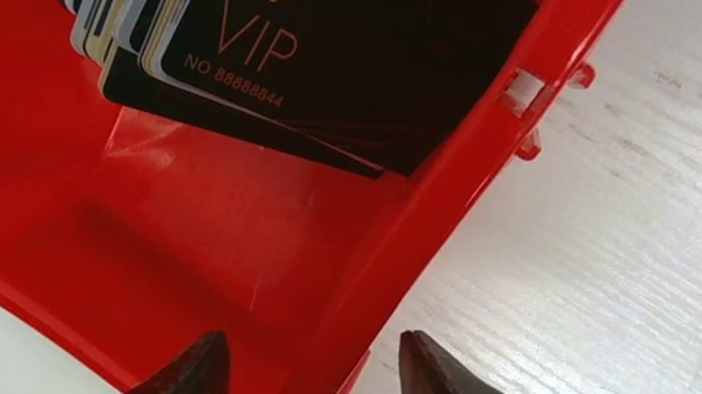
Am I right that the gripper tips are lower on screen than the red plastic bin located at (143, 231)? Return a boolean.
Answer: True.
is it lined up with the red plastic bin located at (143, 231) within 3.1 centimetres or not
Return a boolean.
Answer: False
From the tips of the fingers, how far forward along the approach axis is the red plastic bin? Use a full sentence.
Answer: The forward distance from the fingertips along the gripper's axis to the red plastic bin is 7.2 centimetres.
